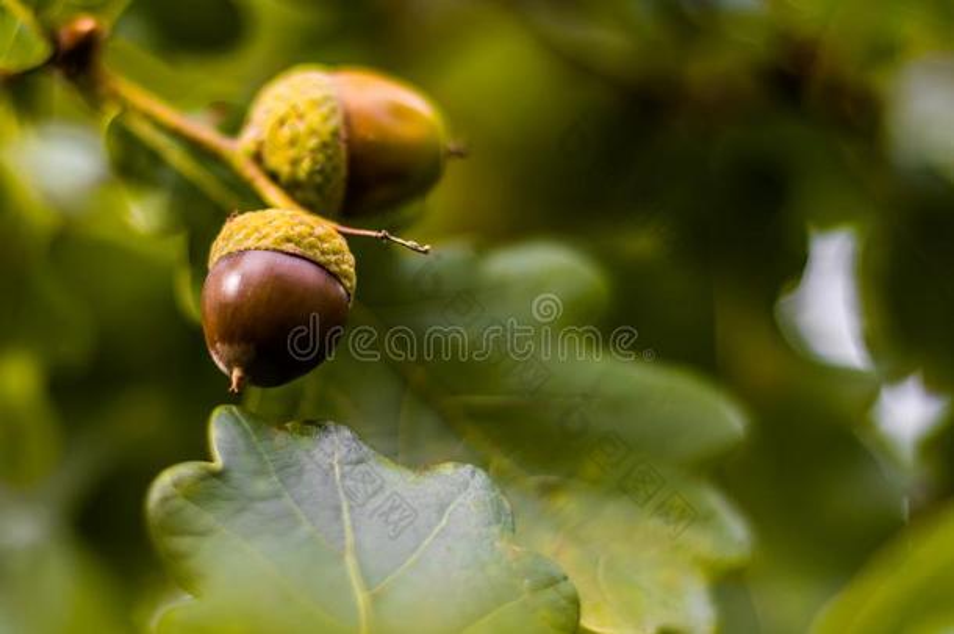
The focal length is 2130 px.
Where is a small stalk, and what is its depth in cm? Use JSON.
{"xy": [177, 122], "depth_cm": 24.7}
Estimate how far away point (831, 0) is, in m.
0.293
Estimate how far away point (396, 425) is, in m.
0.248
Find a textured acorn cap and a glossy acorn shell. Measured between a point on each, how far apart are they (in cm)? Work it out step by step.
Textured acorn cap: at (301, 136), depth ≈ 24.1 cm
Glossy acorn shell: at (271, 317), depth ≈ 21.4 cm
Difference across the image ≈ 2.0 cm
Depth difference = 24.1 − 21.4 = 2.7 cm
Straight-line distance = √(difference across the image² + depth difference²) = √(2.0² + 2.7²) = 3.4 cm
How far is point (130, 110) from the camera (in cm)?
25.0
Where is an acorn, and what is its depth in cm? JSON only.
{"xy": [346, 140], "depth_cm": 24.6}
